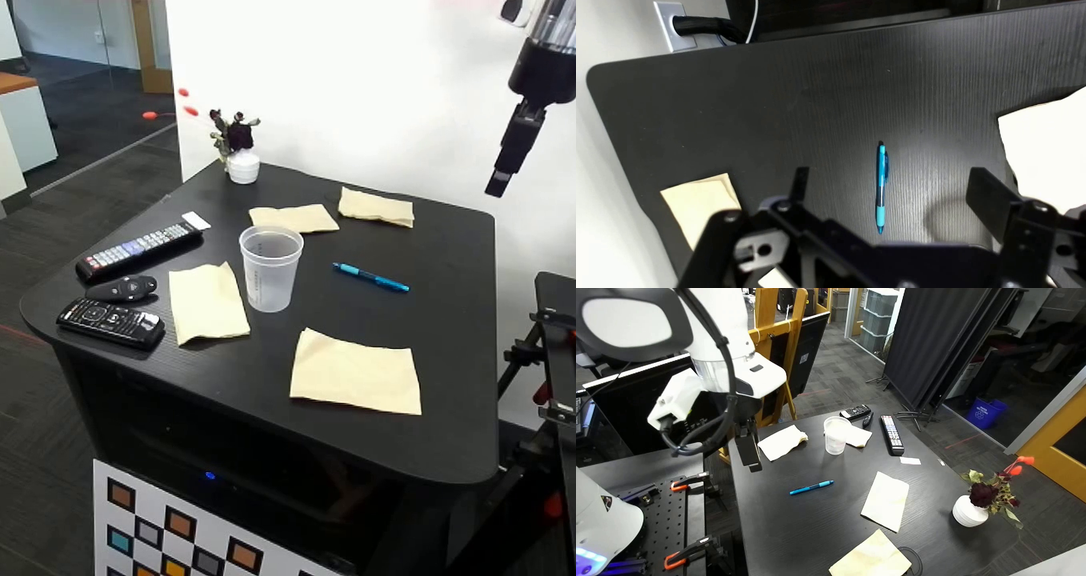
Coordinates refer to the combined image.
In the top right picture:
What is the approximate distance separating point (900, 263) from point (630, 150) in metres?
0.443

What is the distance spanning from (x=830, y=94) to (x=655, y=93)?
22.4cm

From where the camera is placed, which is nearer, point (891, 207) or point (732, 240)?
point (732, 240)

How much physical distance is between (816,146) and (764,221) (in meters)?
0.275

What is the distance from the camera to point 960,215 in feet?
1.361

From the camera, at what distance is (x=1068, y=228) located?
4.36 inches

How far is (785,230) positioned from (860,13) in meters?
1.020

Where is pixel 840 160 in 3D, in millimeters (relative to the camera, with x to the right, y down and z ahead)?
(10, 20, 393)

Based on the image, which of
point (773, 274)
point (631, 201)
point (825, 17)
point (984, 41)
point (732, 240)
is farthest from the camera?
point (825, 17)

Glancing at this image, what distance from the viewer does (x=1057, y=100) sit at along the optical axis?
0.345 m

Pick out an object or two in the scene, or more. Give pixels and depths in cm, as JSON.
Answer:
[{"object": "pen", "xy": [881, 188], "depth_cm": 40.1}]

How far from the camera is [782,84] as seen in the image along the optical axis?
358 mm

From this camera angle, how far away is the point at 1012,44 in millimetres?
324

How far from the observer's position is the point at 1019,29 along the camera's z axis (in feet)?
1.044

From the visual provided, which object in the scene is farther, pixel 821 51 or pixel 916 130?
pixel 916 130

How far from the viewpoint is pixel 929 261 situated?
0.089 metres

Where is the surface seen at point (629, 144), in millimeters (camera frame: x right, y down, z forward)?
(-279, 0, 403)

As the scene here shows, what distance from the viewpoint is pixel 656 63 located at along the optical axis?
0.359 metres
